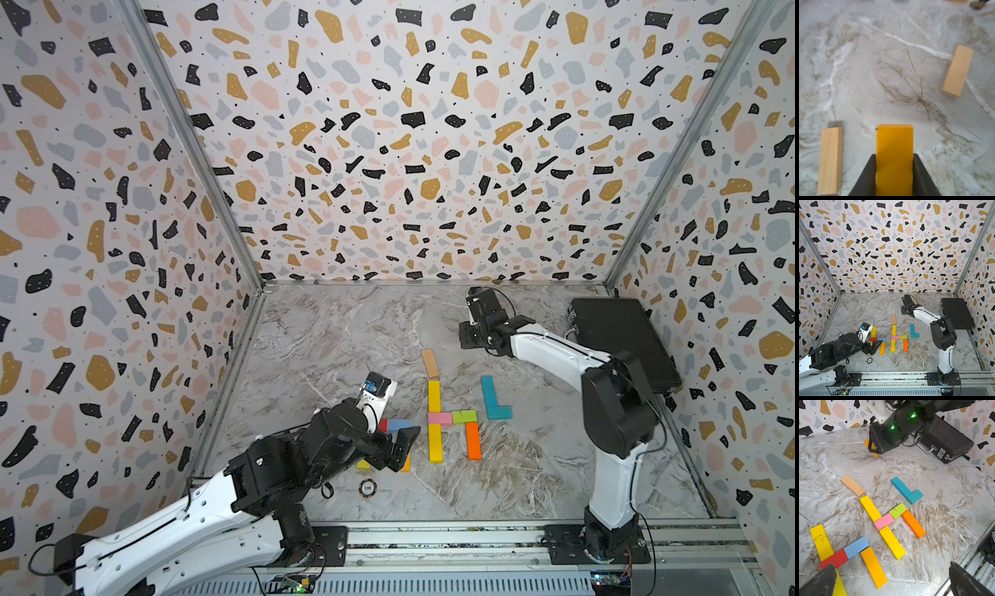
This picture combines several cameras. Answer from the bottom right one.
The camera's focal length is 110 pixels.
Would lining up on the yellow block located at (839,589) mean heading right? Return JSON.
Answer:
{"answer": false}
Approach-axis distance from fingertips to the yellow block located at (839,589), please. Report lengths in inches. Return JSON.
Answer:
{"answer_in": 3.4}
